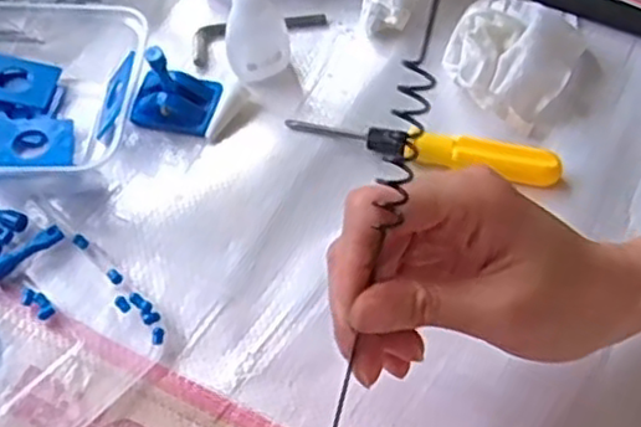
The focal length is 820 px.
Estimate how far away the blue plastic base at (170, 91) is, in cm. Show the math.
Opposite edges: (140, 84), (218, 104)
Actual size across the line of sight ≈ 4.2 cm
Size in pixels = sqrt((218 - 140)^2 + (104 - 84)^2) = 81 px
Distance from the camera = focal length * actual size / size in pixels = 820 * 4.2 / 81 = 42.5 cm
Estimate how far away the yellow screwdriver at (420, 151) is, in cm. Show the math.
Opposite edges: (286, 122), (562, 173)
Actual size across the line of sight ≈ 14.7 cm
Size in pixels = sqrt((562 - 286)^2 + (173 - 122)^2) = 281 px
Distance from the camera = focal length * actual size / size in pixels = 820 * 14.7 / 281 = 42.9 cm
